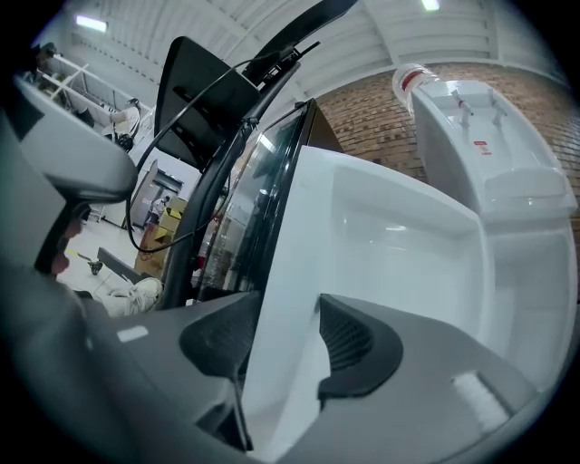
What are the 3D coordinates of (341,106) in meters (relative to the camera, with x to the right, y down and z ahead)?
(0.484, -1.165, 1.009)

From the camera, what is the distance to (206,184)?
260 millimetres

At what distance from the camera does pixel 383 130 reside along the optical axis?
65.6cm

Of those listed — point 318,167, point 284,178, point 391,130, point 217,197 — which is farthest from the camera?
point 391,130

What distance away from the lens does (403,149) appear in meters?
0.55

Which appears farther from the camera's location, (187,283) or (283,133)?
(283,133)

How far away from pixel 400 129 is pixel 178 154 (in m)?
1.17

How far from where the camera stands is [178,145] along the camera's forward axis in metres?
0.37

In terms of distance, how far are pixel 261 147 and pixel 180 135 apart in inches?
14.17

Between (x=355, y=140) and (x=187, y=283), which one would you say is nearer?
(x=187, y=283)

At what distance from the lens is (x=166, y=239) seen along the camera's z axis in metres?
0.60

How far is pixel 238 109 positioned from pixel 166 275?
39.2 cm

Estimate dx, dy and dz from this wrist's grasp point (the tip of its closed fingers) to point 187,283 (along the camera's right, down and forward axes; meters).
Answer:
(-0.194, 0.054, 0.113)

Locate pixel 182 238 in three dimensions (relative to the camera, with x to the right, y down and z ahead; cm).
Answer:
(-20.1, 2.0, 21.7)

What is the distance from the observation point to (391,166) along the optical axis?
1.886 feet

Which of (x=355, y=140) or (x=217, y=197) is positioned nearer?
(x=217, y=197)

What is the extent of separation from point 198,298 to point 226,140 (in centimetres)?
54.0

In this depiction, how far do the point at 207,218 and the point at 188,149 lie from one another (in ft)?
1.16

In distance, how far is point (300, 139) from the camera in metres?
0.40

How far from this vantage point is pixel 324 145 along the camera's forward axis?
538mm

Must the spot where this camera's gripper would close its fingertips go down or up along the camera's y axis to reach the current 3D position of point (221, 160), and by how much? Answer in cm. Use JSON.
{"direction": "up", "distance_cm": 20.9}

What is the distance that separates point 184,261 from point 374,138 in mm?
1065

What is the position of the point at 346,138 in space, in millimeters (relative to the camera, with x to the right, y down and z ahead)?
(396, -636, 826)

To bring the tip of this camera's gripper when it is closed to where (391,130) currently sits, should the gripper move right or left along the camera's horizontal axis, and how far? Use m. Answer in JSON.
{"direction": "right", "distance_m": 0.629}

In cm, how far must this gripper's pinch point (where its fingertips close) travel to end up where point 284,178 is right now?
31.7

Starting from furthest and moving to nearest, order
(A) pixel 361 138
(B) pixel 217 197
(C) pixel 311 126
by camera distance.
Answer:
(A) pixel 361 138
(C) pixel 311 126
(B) pixel 217 197

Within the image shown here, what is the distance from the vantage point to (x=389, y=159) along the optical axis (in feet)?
1.94
